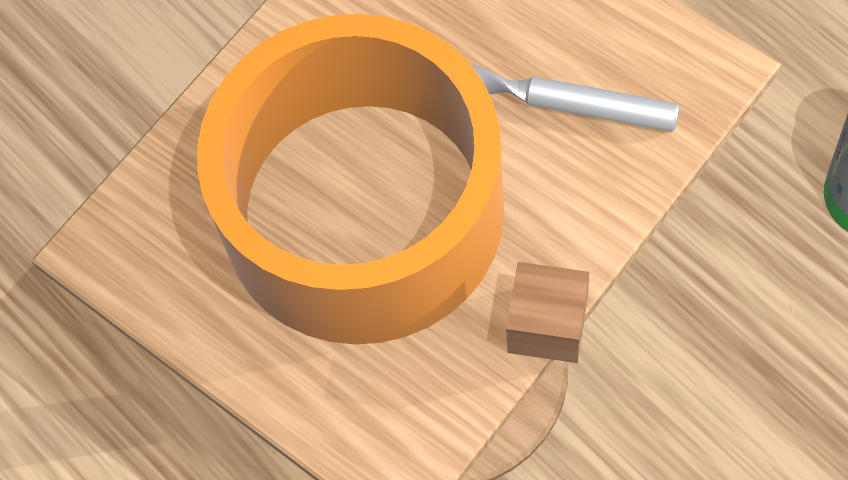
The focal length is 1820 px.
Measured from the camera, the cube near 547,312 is 22 in away.
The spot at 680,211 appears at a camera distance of 32 in.
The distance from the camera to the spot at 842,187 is 31 in.
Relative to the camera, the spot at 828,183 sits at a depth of 32 in.
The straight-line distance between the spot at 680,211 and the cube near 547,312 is 11 in.
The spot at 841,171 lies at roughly 31 in from the camera.
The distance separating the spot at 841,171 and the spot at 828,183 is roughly 1 in.
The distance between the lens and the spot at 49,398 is 32 in.
